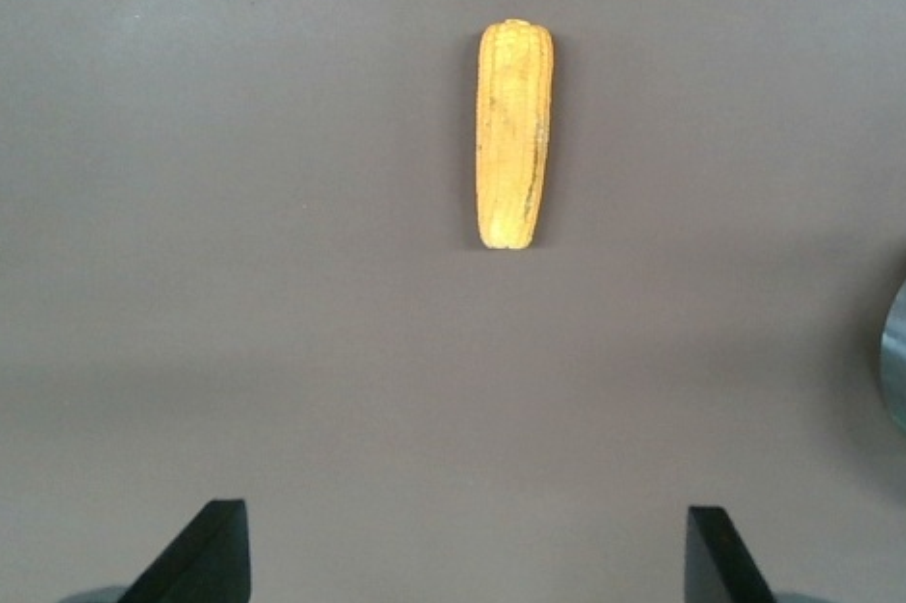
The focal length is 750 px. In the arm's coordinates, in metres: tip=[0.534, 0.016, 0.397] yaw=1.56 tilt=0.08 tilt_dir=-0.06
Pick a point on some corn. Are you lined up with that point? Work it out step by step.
Corn: pixel (515, 47)
Going straight down, the gripper lands at: (504, 235)
Error right in the picture ≈ 0.009 m
Error up in the picture ≈ 0.127 m
Picture right, in the arm's axes = (cos(yaw), sin(yaw)) = (cos(1.56), sin(1.56)) = (0.011, 1.000)
Picture up, in the arm's axes = (-sin(yaw), cos(yaw)) = (-1.000, 0.011)
Move = error right × picture right + error up × picture up = 0.009 × (0.011, 1.000) + 0.127 × (-1.000, 0.011) = (-0.127, 0.010) m
New position = tip + move = (0.534, 0.016) + (-0.127, 0.010) = (0.407, 0.026) m
Length of the move = √((-0.127)² + 0.010²) = 0.127 m
Lined up (within 0.02 m)? 0.127 ≥ 0.02, so no
